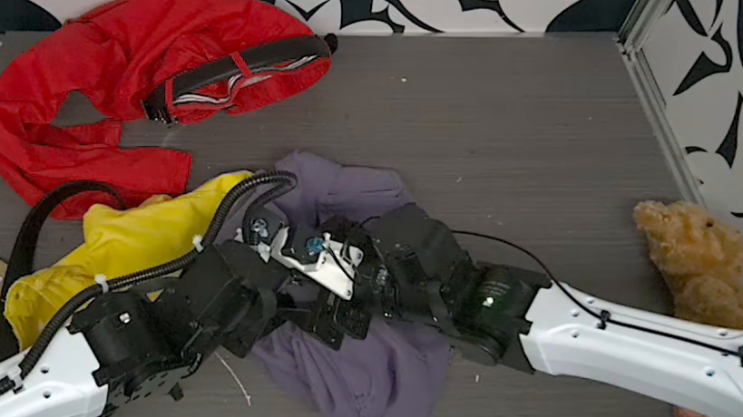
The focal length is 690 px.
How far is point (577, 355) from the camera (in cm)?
53.7
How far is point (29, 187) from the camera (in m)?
0.995
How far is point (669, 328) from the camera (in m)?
0.509
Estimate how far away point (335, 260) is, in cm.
64.8
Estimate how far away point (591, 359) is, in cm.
53.1
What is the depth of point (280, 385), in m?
0.838
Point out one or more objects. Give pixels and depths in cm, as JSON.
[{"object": "purple trousers", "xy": [394, 370], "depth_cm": 79.1}, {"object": "brown teddy bear", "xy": [701, 258], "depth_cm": 87.7}, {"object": "black belt in red trousers", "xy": [159, 105], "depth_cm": 103.1}]
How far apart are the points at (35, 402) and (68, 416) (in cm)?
3.1
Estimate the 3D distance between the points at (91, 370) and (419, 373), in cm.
44.4
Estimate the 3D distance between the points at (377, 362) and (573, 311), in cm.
29.7
